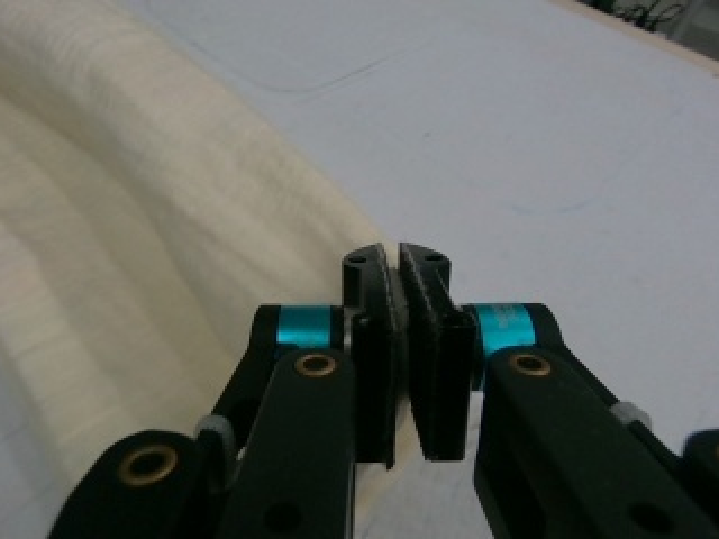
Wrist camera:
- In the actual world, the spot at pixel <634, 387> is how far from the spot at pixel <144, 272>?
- Looks like 0.166 m.
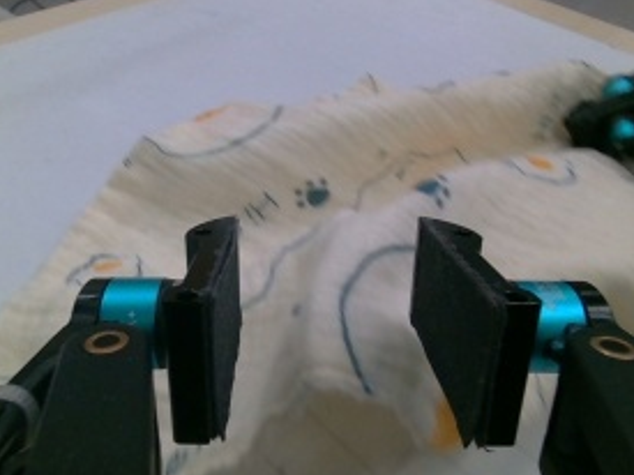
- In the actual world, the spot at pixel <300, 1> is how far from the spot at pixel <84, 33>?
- Looks like 0.161 m.
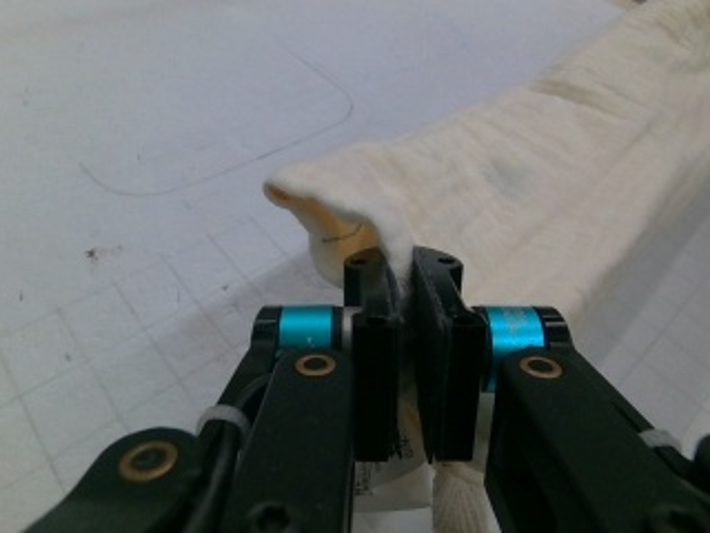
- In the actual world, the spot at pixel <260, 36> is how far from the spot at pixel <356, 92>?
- Looks like 0.083 m.
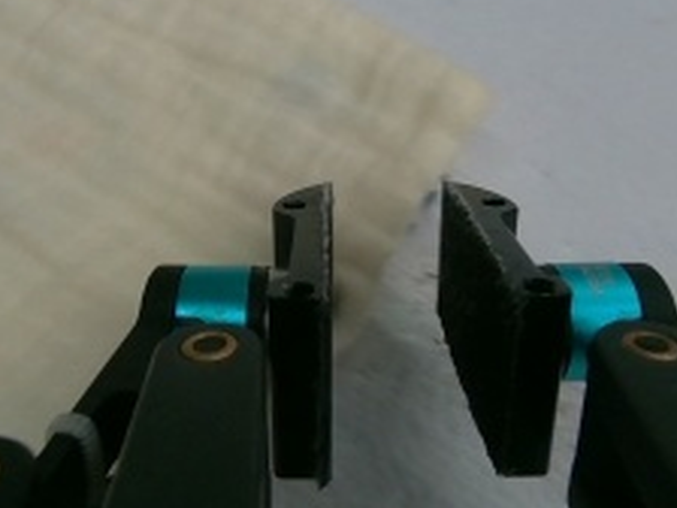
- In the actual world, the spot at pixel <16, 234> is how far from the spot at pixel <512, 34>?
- Looks like 0.114 m.
